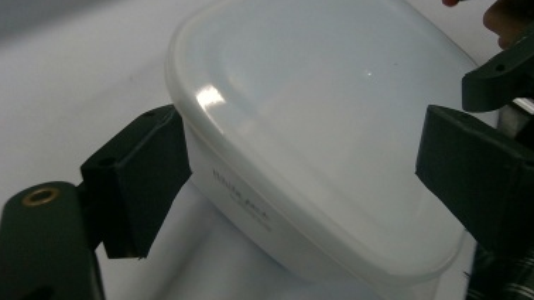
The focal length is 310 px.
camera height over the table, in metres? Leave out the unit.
0.141
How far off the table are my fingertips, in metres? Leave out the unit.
0.054
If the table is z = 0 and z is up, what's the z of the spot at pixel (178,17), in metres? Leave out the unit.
0.000
